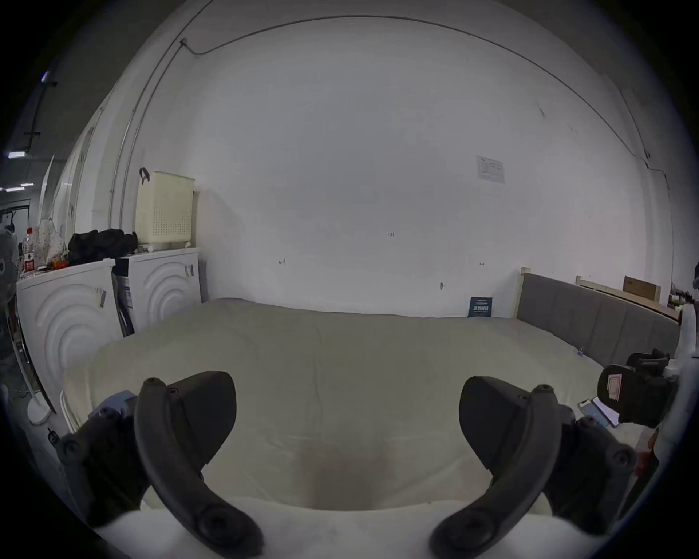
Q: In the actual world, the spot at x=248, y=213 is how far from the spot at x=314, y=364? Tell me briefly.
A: Best guess: 103 centimeters.
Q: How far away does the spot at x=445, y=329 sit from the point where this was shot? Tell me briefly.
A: Roughly 93 centimeters.
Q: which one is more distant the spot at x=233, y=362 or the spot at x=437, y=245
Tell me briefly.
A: The spot at x=437, y=245 is further away.
